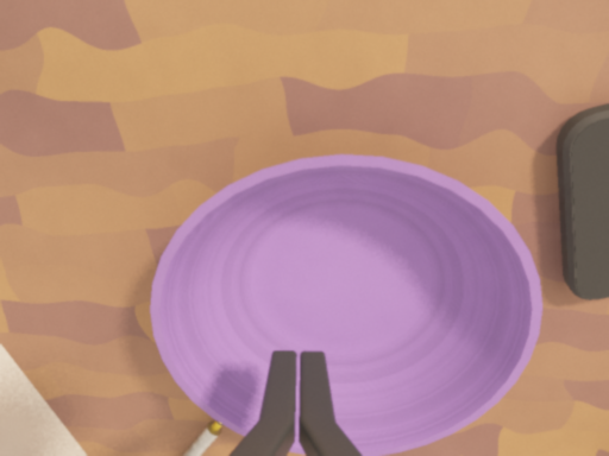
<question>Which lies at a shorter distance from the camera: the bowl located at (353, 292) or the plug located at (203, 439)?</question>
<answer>the bowl</answer>
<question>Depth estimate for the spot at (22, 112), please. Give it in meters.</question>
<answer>about 0.158 m</answer>
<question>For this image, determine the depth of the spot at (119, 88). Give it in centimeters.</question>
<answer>about 15.3 cm</answer>
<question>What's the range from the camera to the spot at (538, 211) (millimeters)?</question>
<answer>about 168 mm</answer>
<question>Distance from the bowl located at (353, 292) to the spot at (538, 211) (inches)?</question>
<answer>about 2.7 in</answer>
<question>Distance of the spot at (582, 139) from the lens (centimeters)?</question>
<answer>about 14.6 cm</answer>
